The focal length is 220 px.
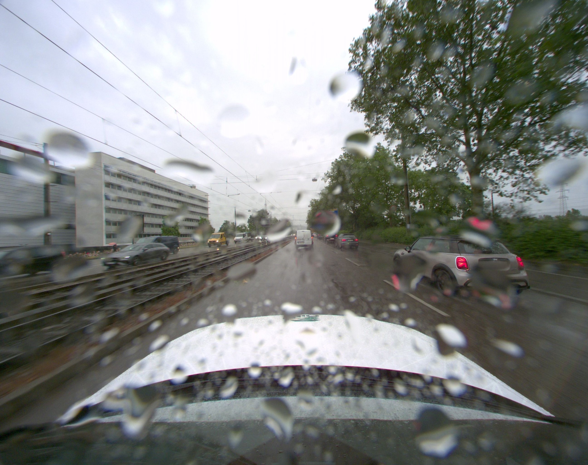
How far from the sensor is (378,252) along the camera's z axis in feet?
52.9

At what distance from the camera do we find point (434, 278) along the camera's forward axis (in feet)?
18.5

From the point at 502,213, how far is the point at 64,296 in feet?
70.7

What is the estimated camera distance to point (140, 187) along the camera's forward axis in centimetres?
7106

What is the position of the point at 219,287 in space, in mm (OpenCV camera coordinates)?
(-2295, 1620, 6432)

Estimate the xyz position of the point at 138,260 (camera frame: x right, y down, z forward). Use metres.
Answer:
(-10.40, 1.90, 14.38)

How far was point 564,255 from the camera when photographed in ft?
27.8

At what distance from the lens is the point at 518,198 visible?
14486 mm

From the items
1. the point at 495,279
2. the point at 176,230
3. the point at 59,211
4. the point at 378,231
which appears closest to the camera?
the point at 495,279

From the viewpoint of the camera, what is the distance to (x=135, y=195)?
2726 inches

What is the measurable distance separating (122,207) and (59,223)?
17.5 meters

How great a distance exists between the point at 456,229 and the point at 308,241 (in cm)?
1084

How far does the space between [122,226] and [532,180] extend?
3257 inches

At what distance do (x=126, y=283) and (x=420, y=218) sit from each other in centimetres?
3032

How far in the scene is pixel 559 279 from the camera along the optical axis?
20.5 feet

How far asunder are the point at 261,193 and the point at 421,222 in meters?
24.8

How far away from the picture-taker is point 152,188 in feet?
252

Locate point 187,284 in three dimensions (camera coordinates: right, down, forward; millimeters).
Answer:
(-4046, 1926, 8025)

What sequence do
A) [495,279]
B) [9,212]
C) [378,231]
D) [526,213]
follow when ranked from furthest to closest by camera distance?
[9,212] → [378,231] → [526,213] → [495,279]

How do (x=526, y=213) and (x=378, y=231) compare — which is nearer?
(x=526, y=213)

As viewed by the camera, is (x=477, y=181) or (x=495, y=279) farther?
(x=477, y=181)

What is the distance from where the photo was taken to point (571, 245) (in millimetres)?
8165

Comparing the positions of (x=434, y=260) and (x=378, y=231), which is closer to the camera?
(x=434, y=260)
